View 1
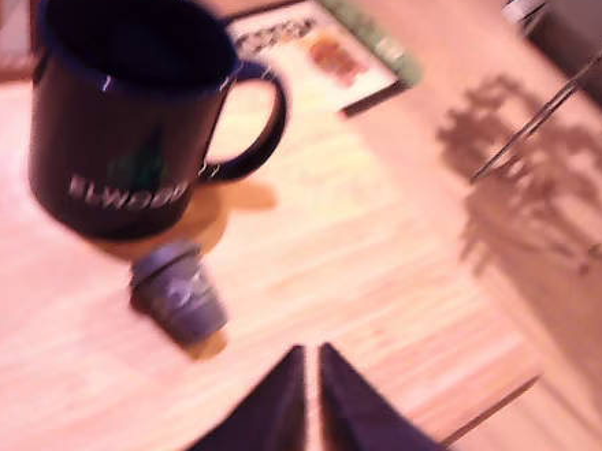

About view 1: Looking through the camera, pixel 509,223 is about one hundred fifty-five centimetres away.
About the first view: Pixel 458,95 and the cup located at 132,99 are one hundred seventy centimetres apart.
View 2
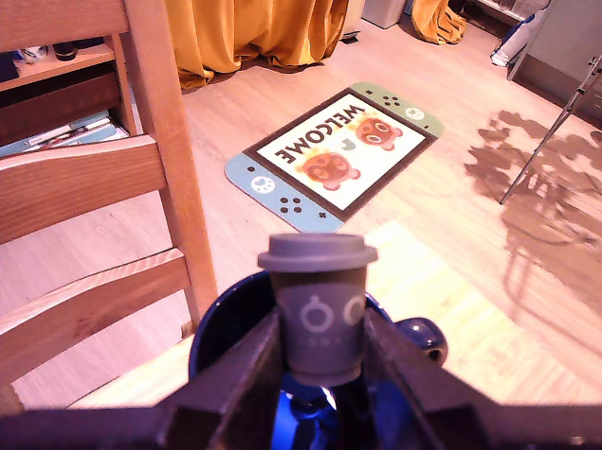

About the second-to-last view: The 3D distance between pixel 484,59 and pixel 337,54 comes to fifty-seven centimetres.
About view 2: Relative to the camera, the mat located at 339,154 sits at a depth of one hundred forty-five centimetres.
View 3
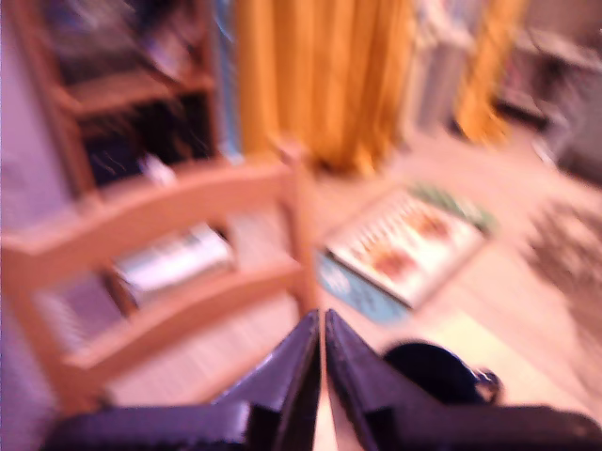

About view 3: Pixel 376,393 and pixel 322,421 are thirty-two centimetres apart.
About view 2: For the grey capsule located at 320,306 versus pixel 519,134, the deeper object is pixel 519,134.
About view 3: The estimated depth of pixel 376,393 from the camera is eight centimetres.
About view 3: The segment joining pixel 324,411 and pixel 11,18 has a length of one hundred seven centimetres.
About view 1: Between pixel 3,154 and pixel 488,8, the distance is two hundred twenty centimetres.
